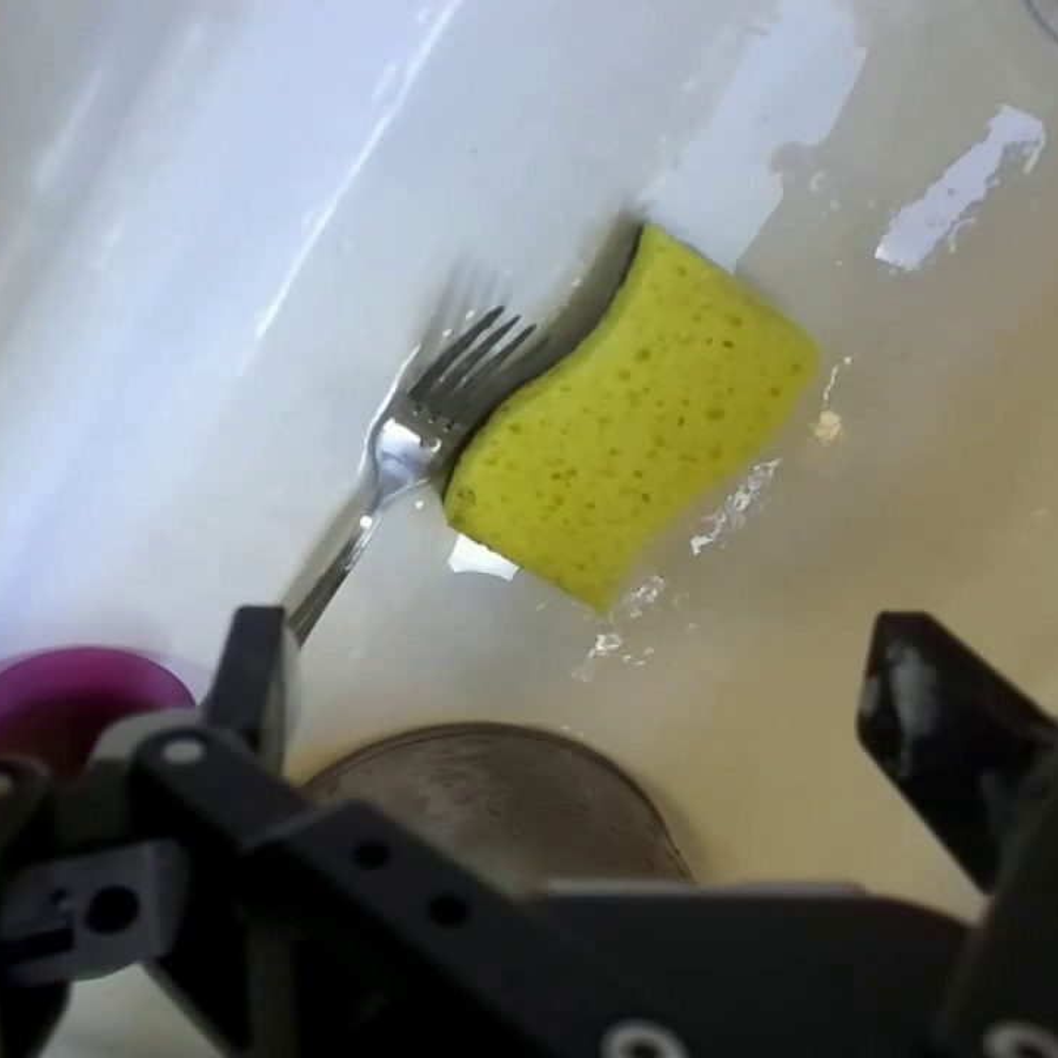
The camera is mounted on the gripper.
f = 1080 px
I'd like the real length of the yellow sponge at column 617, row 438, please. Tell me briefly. Roughly 0.114 meters.
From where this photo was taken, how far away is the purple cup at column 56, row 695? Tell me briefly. That's 0.388 meters.
